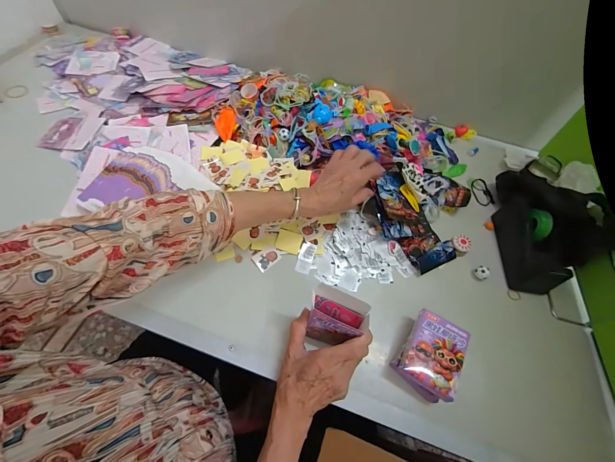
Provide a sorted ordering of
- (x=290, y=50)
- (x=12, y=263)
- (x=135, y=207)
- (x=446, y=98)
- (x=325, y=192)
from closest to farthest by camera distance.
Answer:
(x=12, y=263) → (x=135, y=207) → (x=325, y=192) → (x=290, y=50) → (x=446, y=98)

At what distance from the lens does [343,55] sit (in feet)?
1.973

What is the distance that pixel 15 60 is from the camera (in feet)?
2.167

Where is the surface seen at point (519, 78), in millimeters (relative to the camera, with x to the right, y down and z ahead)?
(481, -346, 618)

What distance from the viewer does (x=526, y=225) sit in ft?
1.487

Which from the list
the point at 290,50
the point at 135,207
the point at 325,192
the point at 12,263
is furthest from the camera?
the point at 290,50

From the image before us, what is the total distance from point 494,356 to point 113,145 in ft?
2.453

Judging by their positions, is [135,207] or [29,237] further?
[135,207]

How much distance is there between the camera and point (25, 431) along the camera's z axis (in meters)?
0.181

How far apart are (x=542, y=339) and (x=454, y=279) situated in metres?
0.153

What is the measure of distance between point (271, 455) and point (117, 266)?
0.846 feet

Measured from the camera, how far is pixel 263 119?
56.0 centimetres

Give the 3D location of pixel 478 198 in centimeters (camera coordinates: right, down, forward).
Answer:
(34.0, -6.5, 54.0)

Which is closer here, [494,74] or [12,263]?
[12,263]

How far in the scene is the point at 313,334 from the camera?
37.2cm

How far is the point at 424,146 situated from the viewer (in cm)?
58.6

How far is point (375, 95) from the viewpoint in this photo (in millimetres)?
618

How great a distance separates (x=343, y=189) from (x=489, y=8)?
0.504m

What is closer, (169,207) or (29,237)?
(29,237)

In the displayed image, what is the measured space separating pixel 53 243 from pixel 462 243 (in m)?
0.529

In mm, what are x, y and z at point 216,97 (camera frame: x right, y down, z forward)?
(-193, -283, 575)

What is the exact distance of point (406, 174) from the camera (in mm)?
496

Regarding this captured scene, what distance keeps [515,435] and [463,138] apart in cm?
56.1
